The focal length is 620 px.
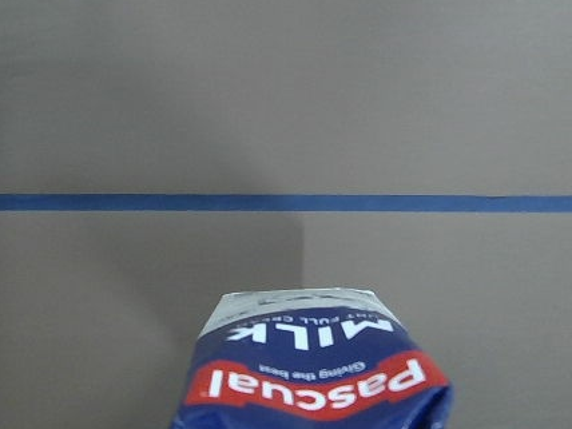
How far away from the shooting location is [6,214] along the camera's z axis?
363 millimetres

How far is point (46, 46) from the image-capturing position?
0.359 m

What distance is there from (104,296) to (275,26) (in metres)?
0.188

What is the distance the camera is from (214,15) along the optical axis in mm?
362

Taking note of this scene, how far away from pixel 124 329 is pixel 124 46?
16.7 cm

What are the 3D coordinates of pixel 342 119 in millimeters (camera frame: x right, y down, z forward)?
(33, -56, 366)

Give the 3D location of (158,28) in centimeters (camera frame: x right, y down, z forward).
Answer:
(-7.5, -10.9, 36.1)

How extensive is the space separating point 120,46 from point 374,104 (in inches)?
6.00

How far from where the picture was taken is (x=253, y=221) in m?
0.367

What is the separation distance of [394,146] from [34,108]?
0.213 metres

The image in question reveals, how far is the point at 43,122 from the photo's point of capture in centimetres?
36.1

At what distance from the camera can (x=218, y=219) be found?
36.7 centimetres

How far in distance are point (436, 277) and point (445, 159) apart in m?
0.070

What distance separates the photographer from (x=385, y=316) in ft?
0.777

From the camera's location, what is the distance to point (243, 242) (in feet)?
1.206

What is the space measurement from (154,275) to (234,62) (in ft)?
0.441

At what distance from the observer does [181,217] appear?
1.201ft

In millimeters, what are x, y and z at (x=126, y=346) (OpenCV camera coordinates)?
(-95, 79, 368)
